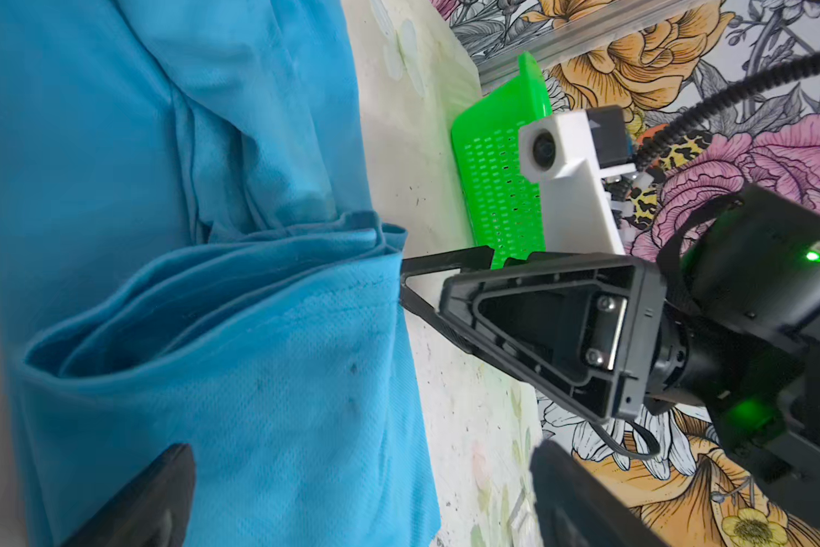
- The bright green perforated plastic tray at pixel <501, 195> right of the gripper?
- Yes
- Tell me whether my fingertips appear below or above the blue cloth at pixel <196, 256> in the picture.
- Below
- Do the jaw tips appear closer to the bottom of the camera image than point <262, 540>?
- No
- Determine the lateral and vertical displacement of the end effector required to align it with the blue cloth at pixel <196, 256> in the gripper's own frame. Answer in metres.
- 0.050 metres to the left, 0.039 metres up
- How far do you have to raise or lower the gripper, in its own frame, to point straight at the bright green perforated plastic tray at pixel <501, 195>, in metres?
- 0.041 metres down
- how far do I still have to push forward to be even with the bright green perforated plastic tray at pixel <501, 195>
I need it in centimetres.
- Approx. 32.9 centimetres
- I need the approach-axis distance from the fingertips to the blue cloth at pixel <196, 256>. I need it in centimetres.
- Approx. 3.4 centimetres
